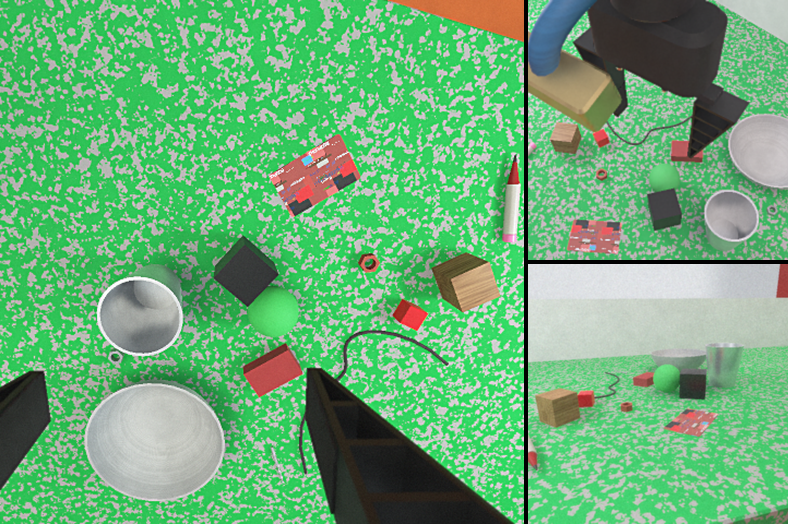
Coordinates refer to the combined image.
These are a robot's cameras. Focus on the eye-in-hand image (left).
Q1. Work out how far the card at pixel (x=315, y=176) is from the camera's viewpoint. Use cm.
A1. approximately 43.8 cm

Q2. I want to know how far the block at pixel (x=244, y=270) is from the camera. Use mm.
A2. approximately 411 mm

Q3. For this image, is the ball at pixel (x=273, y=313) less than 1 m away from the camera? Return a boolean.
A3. true

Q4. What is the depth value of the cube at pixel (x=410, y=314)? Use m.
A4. approximately 0.465 m

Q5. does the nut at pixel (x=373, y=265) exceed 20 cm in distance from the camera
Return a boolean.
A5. true

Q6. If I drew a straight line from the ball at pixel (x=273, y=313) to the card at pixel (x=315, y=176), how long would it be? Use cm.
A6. approximately 15.4 cm

